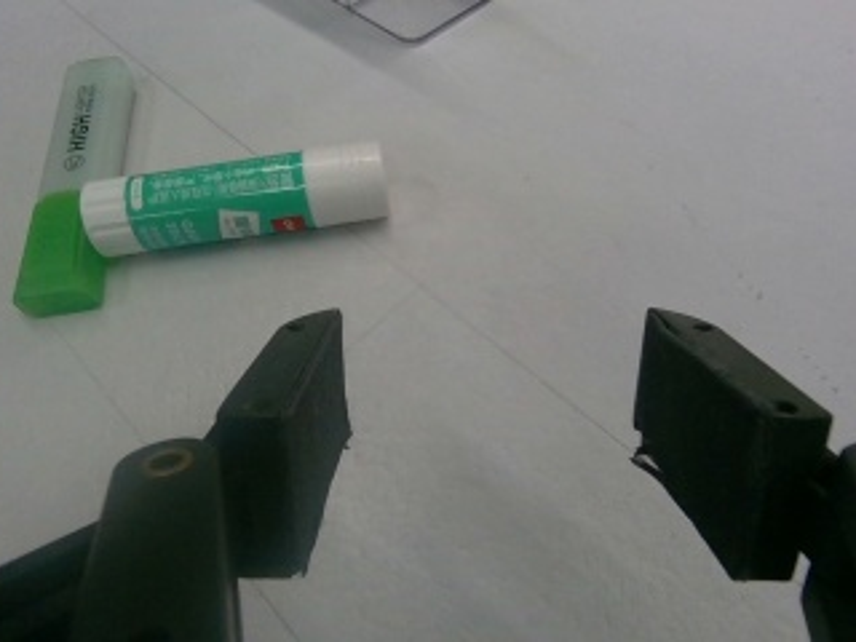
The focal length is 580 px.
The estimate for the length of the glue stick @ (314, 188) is 4 in.
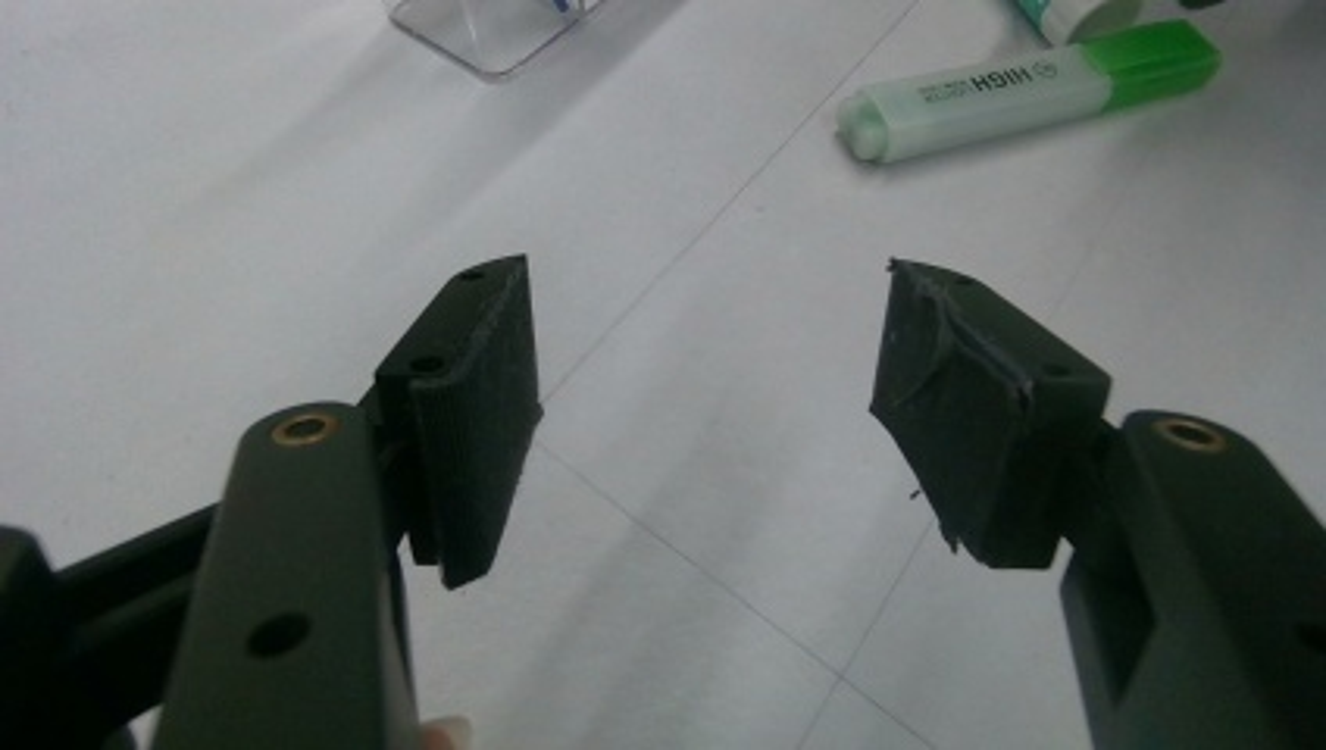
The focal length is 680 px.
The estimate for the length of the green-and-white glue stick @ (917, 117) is 5 in.
